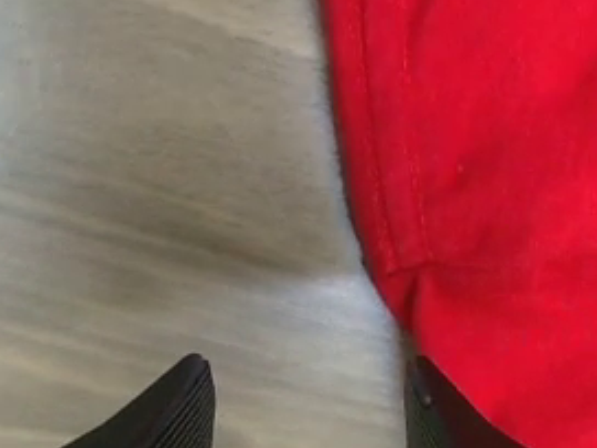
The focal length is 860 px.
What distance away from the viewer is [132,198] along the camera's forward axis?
6.21 inches

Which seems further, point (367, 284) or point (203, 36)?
point (367, 284)

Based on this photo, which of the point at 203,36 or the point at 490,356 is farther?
the point at 490,356

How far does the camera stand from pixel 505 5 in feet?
0.49

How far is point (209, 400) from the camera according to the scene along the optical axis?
141 mm

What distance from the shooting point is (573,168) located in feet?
0.54

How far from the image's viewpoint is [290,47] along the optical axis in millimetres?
151

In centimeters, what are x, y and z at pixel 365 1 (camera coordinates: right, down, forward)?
(1.1, -3.7, 14.6)

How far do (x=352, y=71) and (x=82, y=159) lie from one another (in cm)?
5.0

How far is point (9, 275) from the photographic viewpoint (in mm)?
160

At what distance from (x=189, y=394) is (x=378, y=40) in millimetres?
68

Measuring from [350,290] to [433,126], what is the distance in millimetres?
38

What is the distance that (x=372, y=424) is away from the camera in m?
0.19

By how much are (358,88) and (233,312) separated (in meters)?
0.05

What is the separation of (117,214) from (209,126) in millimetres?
23

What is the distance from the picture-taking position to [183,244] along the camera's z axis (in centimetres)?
16.3

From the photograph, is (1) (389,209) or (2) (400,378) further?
(2) (400,378)

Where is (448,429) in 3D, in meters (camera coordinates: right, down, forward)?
(0.019, 0.025, 0.104)

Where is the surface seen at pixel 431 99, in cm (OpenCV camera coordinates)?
(2.4, -2.2, 15.5)

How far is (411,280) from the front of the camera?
171 mm
